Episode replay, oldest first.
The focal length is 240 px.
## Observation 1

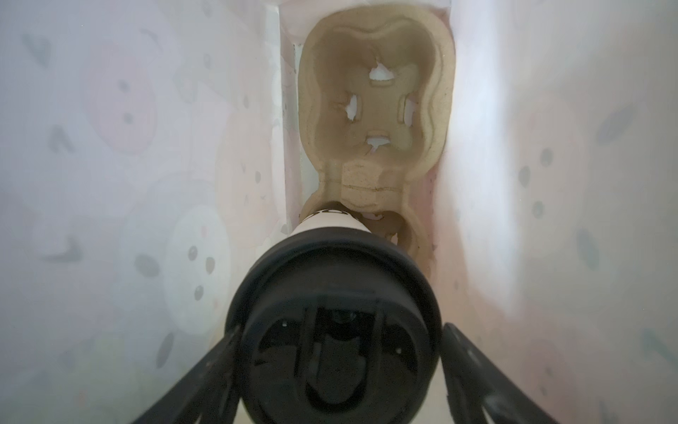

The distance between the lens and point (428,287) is 95mm.
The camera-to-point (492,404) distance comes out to 67mm.
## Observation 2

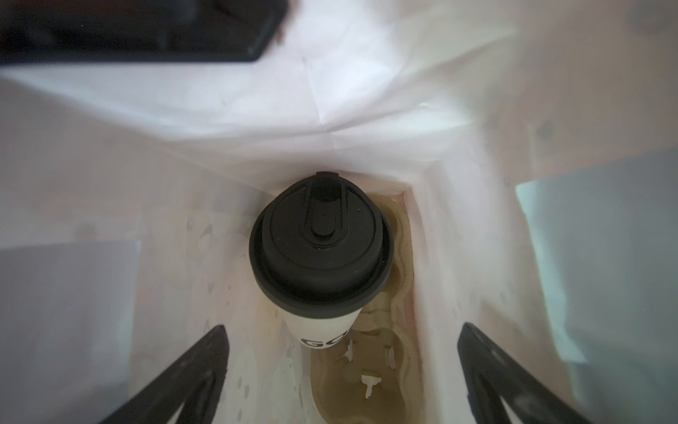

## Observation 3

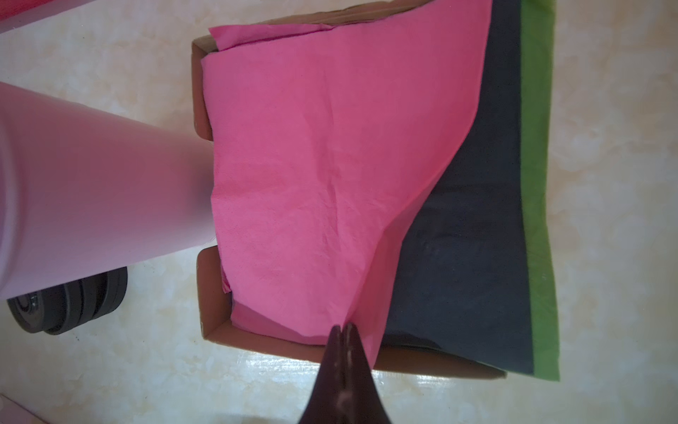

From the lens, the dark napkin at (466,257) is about 141mm away.
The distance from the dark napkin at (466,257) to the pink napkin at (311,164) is 109mm.
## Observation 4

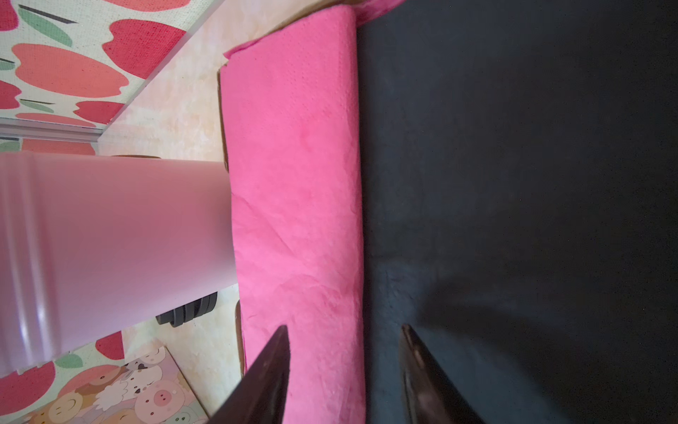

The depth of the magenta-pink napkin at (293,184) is 123mm.
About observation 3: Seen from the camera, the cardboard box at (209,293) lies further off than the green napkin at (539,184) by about 56mm.
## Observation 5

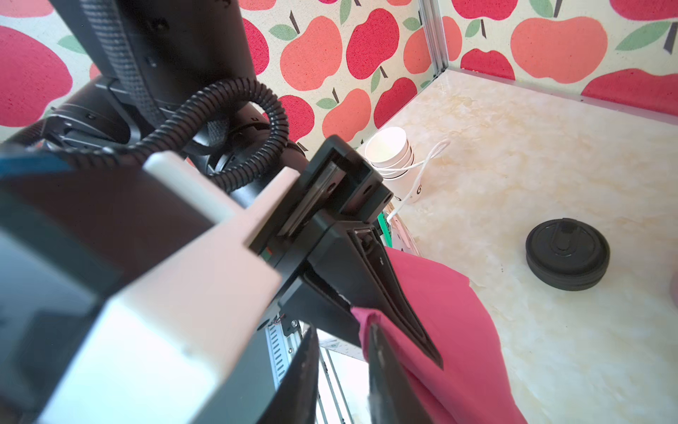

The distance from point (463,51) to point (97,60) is 849mm.
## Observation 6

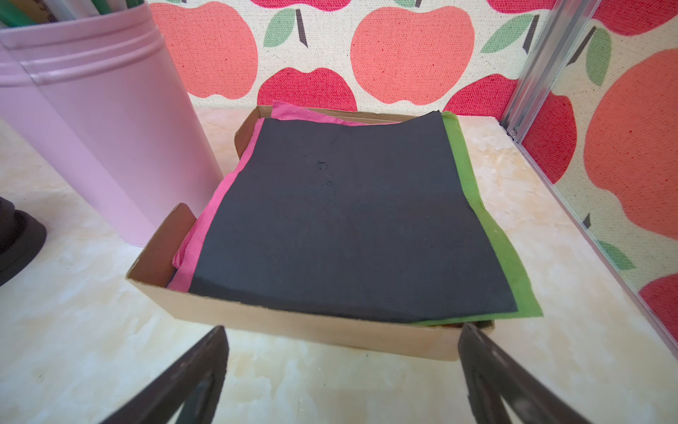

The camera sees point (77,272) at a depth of 200mm.
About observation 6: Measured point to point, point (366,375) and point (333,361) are 23mm apart.
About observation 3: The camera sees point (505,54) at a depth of 127mm.
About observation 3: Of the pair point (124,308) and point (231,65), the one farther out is point (124,308).
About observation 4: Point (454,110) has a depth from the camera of 84mm.
